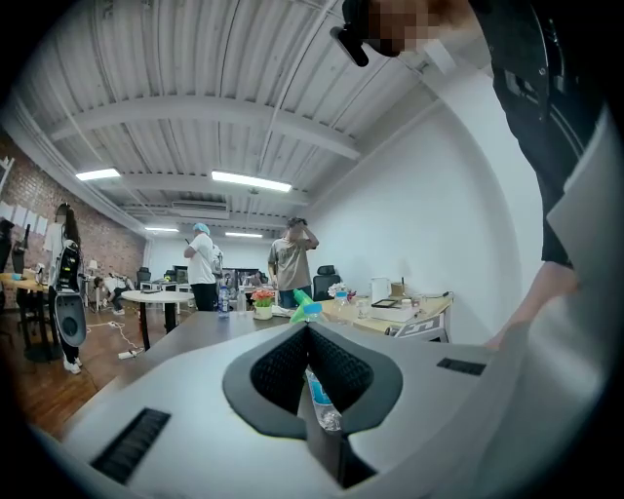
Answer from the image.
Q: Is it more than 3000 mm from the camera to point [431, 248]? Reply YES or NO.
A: NO
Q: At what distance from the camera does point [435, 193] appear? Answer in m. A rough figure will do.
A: I'd estimate 1.18 m.
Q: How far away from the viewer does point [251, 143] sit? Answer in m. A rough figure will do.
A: Its depth is about 1.94 m.
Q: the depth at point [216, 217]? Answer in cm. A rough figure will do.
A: The depth is 371 cm.
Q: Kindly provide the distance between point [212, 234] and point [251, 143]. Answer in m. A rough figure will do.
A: The distance is about 3.56 m.
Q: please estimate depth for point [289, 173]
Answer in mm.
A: 2817 mm, roughly.
